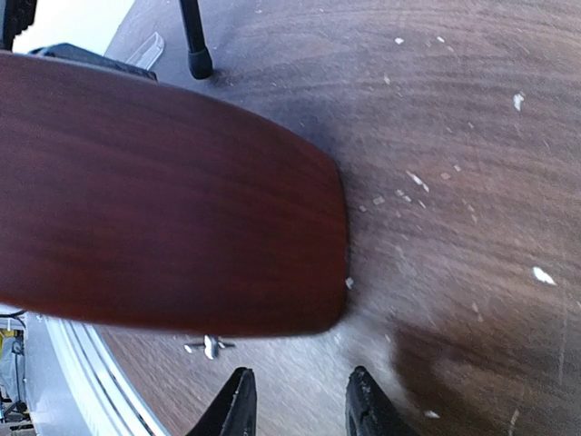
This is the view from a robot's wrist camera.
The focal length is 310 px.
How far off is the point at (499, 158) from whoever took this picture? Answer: 9.8cm.
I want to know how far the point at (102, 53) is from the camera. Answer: 52.0cm.
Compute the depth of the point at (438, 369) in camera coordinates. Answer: 9.5cm.
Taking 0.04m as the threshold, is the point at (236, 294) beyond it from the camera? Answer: Yes.
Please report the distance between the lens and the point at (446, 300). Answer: 10.0cm.
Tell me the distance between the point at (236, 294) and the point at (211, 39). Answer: 23.9cm.
